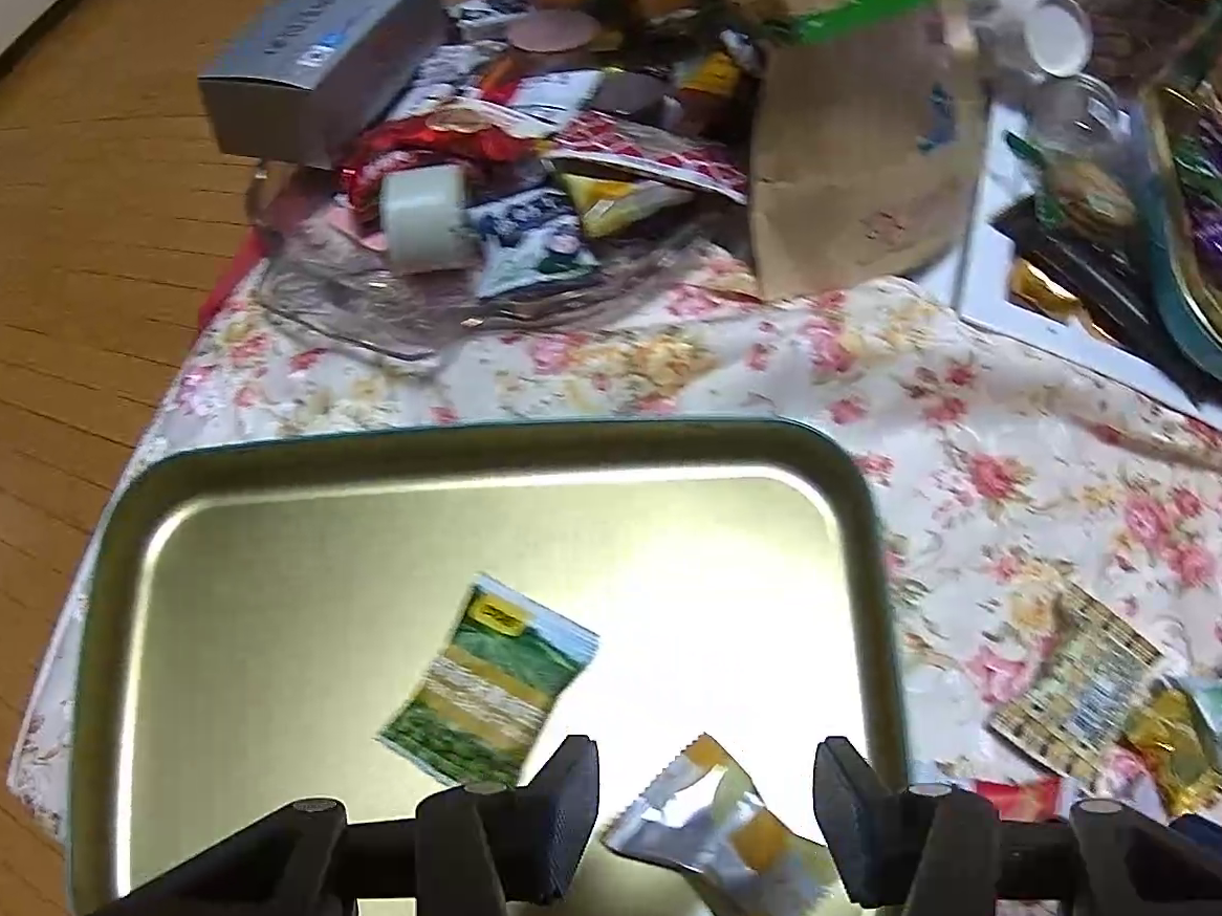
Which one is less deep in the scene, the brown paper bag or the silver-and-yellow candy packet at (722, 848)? silver-and-yellow candy packet
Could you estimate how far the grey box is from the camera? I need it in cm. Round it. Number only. 27
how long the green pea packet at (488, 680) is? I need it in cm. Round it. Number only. 7
